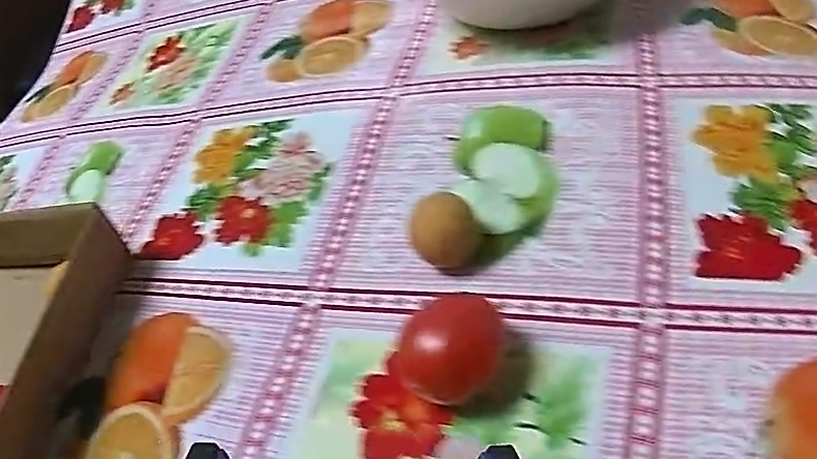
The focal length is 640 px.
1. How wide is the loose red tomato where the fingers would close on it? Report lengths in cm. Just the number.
3.0
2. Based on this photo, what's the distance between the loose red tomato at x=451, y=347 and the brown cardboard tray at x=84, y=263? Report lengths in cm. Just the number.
16.8
